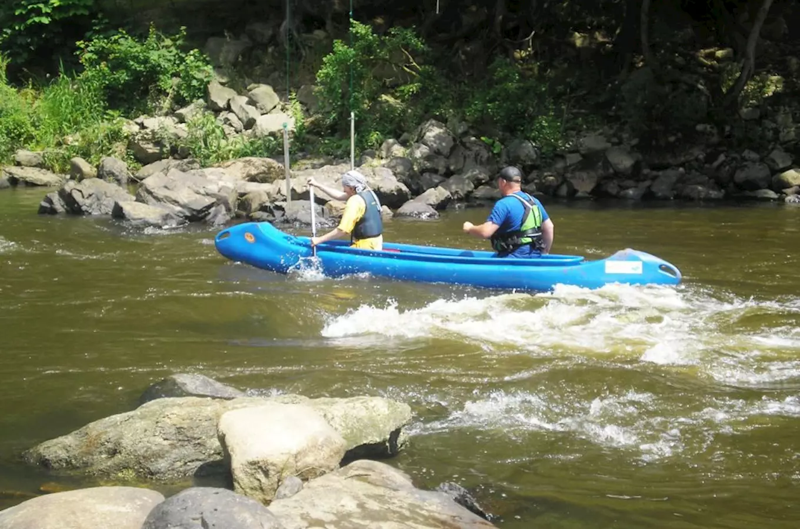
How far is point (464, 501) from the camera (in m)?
3.61
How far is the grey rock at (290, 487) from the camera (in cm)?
350.0
